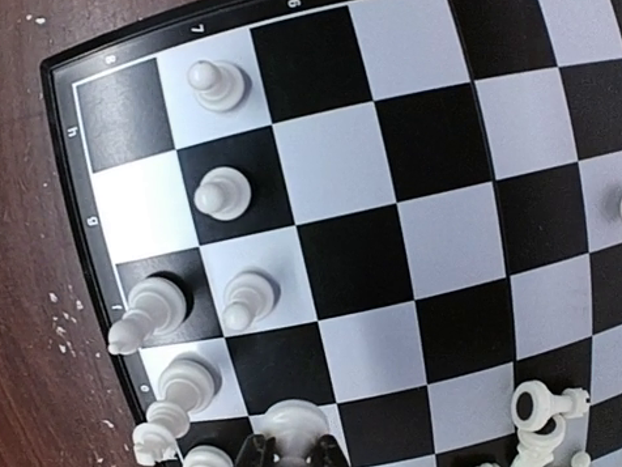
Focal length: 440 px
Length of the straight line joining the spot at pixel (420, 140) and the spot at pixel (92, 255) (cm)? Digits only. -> 11.5
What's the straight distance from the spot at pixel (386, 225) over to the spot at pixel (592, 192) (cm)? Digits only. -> 7.4
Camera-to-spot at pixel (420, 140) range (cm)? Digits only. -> 13.0
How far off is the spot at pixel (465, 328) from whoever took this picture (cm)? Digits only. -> 13.9
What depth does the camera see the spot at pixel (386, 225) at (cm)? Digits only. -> 13.5
